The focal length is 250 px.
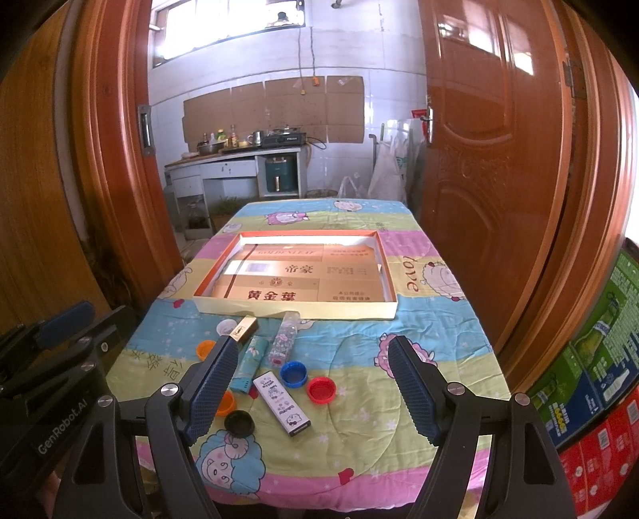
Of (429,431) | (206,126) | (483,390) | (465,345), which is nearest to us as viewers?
(429,431)

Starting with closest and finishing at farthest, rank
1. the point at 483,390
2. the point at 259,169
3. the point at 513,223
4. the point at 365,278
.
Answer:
1. the point at 483,390
2. the point at 365,278
3. the point at 513,223
4. the point at 259,169

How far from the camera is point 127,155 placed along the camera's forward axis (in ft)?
0.916

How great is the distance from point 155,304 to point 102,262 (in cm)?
12.4

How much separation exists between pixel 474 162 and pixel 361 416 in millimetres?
812

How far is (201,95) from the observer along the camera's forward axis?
178.0 centimetres

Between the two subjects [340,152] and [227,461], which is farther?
[340,152]

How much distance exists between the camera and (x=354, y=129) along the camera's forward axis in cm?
192.6

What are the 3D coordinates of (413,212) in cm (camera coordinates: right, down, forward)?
(71.8, -44.5, 165.6)

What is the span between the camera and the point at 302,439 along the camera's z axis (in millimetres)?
199

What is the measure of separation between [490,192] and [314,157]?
1.788 m

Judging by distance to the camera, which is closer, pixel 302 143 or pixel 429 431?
pixel 429 431

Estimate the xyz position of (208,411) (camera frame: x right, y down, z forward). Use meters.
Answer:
(-0.039, 0.050, 0.074)

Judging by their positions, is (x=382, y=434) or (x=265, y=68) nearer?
(x=382, y=434)

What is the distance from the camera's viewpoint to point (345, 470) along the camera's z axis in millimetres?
169

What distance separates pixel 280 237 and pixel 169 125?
253.9cm

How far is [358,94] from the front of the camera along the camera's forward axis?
1738 millimetres

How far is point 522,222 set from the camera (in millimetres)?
441

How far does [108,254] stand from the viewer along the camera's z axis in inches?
11.93

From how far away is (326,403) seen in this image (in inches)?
9.10

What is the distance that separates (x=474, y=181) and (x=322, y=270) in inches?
25.16

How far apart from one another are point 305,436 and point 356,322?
6.62 inches

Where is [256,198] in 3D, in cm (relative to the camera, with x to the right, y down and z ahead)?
(-52.9, -67.9, 213.0)
